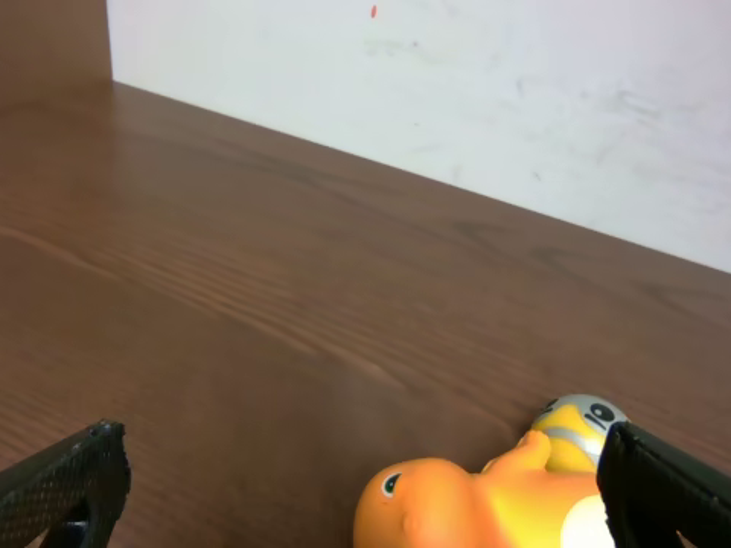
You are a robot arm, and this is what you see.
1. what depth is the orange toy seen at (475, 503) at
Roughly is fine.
0.21m
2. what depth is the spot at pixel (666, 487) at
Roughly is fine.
0.07m
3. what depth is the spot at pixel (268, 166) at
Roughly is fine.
0.57m
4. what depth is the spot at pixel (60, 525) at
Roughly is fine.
0.08m
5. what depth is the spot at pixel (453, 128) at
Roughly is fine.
0.59m
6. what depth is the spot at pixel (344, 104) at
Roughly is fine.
0.62m
